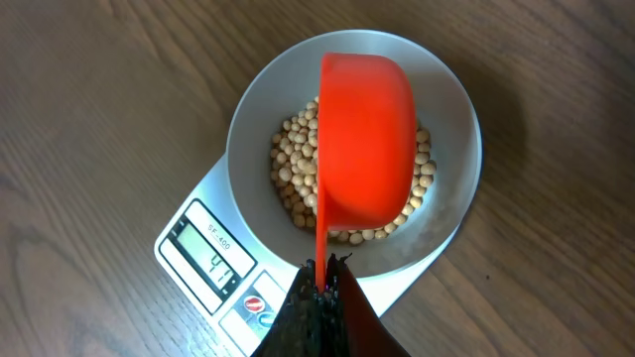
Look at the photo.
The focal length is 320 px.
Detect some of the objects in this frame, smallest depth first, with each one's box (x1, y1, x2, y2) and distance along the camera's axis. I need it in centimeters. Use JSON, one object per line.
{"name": "white bowl", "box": [226, 30, 482, 278], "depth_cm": 17.7}
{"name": "chickpea", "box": [419, 176, 433, 187], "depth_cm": 17.8}
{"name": "chickpea", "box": [415, 153, 430, 165], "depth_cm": 18.0}
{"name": "chickpea", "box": [416, 129, 430, 143], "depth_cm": 18.1}
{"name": "chickpea", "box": [349, 233, 364, 245], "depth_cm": 18.2}
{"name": "chickpea", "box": [278, 168, 292, 182], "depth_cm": 18.5}
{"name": "white digital kitchen scale", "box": [155, 155, 455, 356], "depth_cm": 22.3}

